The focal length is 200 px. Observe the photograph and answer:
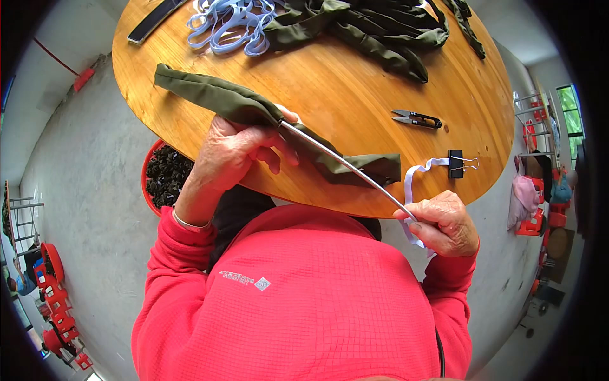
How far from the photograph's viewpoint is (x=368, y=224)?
1.651 ft

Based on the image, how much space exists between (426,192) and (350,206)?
0.465ft

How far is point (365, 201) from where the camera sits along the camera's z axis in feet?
0.845

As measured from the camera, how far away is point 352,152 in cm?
25.6

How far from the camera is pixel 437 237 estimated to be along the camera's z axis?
0.530ft

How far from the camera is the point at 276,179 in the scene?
0.828 ft

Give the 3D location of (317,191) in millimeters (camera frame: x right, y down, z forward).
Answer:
(34, 3, 254)

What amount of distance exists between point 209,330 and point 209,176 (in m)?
0.139

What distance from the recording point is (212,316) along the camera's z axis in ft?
0.405

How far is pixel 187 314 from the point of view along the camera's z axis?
129 mm

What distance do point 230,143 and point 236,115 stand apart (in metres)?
0.033

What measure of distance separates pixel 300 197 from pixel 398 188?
14.8 cm

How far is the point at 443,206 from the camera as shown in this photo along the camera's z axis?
6.15 inches

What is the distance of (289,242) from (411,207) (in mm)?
144

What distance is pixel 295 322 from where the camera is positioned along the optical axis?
0.137m

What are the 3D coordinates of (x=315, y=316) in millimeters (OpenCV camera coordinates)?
(21, 112, 144)

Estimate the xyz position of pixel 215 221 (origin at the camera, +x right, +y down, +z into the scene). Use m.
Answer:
(-0.185, 0.078, 0.444)

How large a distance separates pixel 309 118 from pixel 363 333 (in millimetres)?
257
